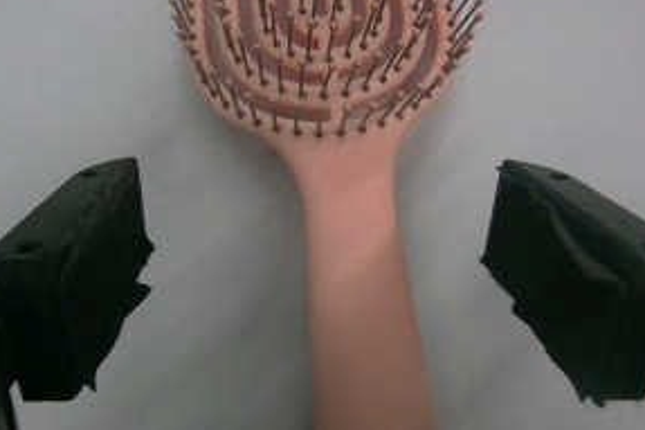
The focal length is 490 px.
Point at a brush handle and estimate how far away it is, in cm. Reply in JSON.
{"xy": [376, 417], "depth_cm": 9.5}
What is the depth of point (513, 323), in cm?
12.4
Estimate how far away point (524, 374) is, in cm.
12.2
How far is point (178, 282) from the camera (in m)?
0.128
